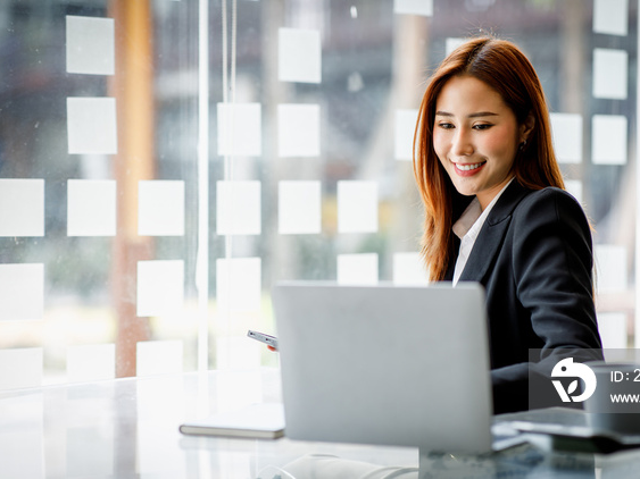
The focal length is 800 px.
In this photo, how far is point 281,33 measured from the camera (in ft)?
11.4

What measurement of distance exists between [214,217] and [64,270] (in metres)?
0.63

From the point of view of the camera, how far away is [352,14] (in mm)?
3640

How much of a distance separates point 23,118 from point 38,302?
70cm

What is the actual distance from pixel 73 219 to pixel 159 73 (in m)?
0.69

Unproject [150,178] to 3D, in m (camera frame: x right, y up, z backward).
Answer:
(-0.69, 0.25, -3.29)

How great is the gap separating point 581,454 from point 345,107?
2.67 meters

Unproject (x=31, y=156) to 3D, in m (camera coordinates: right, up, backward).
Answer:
(-1.09, 0.32, -3.08)

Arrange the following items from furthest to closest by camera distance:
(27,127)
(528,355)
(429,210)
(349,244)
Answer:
(349,244)
(27,127)
(429,210)
(528,355)

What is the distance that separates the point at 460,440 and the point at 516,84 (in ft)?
3.16

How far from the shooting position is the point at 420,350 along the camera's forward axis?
1.04 meters

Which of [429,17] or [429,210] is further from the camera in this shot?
[429,17]

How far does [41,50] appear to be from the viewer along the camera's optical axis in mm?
3081

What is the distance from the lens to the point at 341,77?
3638 mm

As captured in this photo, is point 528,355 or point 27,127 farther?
point 27,127

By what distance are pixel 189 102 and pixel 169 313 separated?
2.90 ft

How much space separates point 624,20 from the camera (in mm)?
4102

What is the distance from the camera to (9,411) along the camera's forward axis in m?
1.62

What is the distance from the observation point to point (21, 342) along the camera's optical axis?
3139 millimetres

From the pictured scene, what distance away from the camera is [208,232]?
11.2 feet

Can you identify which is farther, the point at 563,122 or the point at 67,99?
the point at 563,122

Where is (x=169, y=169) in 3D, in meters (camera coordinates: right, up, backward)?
(-0.62, 0.29, -3.34)

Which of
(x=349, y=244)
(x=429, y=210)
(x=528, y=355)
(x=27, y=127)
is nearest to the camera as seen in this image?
(x=528, y=355)
